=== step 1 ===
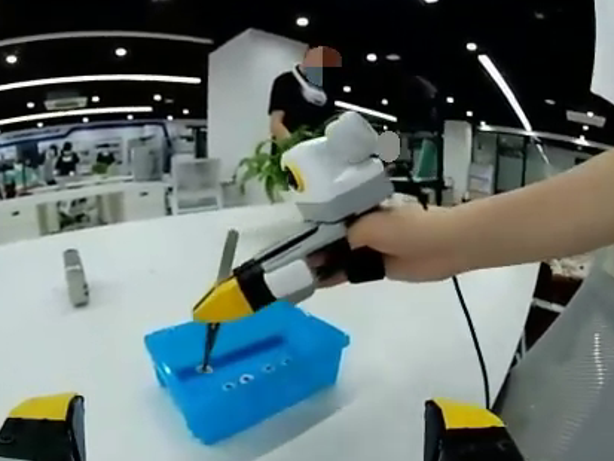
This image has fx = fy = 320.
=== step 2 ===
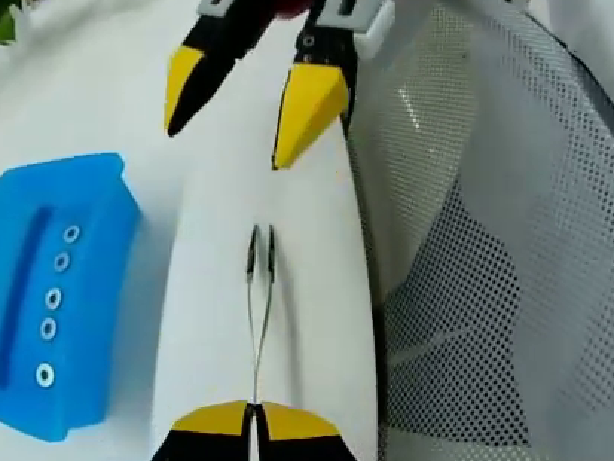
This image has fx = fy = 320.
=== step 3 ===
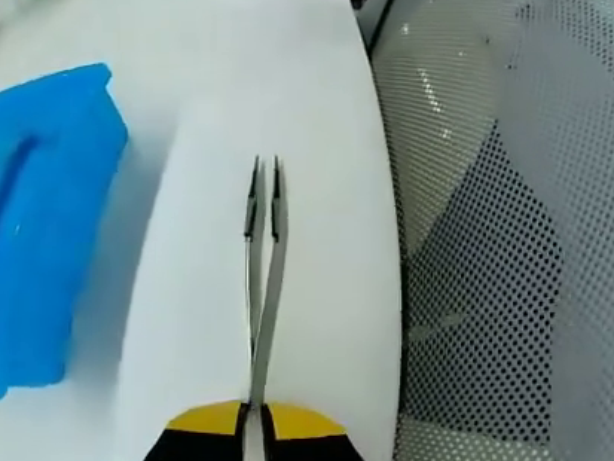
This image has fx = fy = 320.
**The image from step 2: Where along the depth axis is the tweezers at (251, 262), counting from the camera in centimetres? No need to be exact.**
19 cm

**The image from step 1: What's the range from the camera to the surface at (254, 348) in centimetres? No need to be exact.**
34 cm

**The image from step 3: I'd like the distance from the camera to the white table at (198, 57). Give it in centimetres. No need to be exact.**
20 cm

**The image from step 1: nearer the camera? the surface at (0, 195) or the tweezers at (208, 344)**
The tweezers at (208, 344)

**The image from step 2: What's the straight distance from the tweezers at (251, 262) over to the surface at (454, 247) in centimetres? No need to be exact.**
14 cm

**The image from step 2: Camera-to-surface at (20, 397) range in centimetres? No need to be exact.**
11 cm

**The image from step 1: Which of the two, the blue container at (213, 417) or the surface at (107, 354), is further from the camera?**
The surface at (107, 354)

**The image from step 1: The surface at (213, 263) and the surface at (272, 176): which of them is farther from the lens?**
The surface at (272, 176)

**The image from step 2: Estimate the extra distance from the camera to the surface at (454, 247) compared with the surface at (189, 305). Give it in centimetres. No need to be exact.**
3 cm

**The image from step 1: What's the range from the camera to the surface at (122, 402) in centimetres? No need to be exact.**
23 cm

